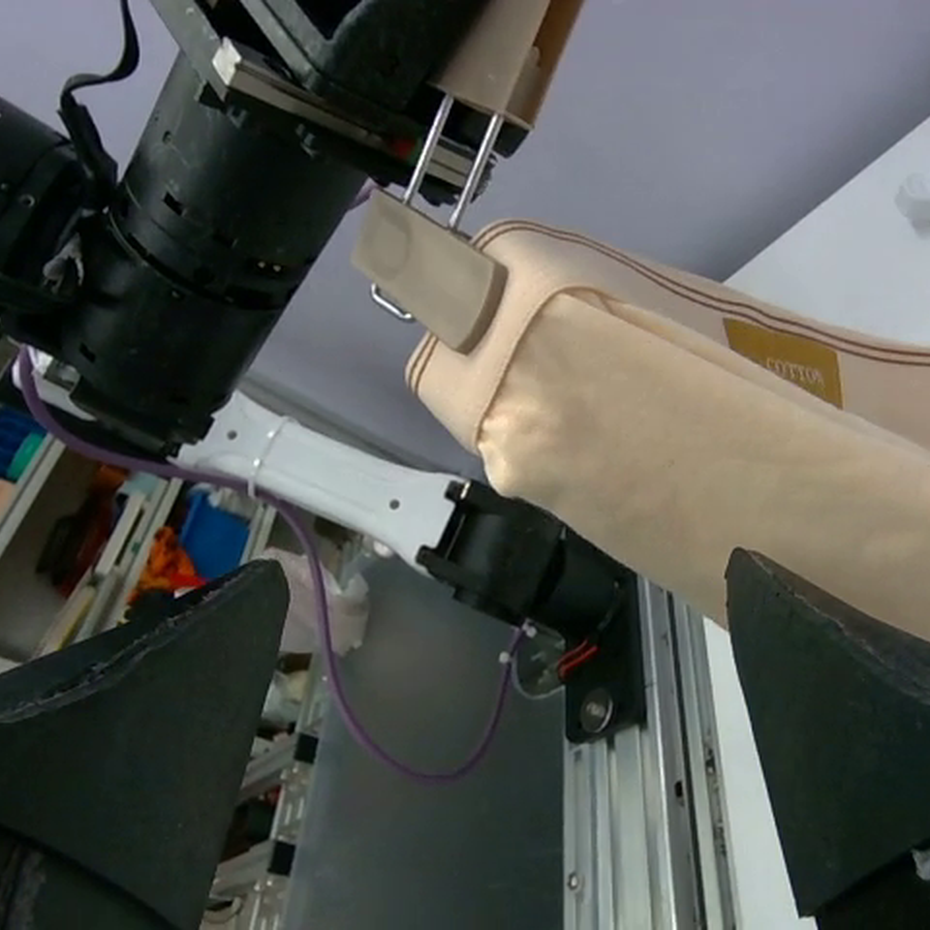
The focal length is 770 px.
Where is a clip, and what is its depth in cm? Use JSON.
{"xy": [431, 272], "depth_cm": 16.5}
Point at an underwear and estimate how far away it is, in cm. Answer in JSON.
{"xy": [741, 465], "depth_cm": 14.1}
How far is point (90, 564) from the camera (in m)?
2.157
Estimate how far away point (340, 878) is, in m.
0.691
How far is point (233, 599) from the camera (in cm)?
12.3
